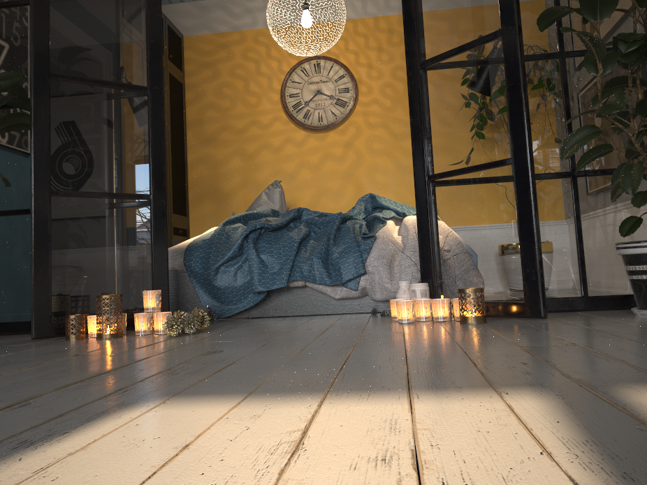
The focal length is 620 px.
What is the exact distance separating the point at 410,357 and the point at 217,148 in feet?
15.0

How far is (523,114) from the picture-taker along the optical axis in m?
2.51

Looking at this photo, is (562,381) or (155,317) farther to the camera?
(155,317)

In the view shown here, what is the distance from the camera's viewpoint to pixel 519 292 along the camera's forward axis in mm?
2560

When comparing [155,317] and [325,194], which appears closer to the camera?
[155,317]

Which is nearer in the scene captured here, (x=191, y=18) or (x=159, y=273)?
(x=159, y=273)

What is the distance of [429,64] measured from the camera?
292 cm

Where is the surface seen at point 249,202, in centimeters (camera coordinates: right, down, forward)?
(-70, -38, 581)

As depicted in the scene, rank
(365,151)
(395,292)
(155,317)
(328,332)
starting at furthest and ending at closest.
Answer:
(365,151), (395,292), (155,317), (328,332)

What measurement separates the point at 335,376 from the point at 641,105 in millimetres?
1803

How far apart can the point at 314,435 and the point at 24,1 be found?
3278mm

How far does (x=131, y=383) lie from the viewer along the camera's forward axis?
4.72 feet

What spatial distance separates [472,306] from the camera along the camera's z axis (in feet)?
8.20

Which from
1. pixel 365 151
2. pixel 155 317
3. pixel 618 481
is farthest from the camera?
pixel 365 151

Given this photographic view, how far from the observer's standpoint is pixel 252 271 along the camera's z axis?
3415 mm

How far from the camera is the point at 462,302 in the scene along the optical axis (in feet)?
8.51

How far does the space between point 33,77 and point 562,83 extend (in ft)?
8.07

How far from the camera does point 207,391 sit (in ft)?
4.23

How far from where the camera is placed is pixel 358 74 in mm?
5742

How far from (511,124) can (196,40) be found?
422cm

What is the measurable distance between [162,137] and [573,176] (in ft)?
6.63

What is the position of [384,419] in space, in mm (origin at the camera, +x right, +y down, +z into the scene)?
(95, 275, 979)

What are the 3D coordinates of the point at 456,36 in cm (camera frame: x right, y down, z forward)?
(61, -94, 279)
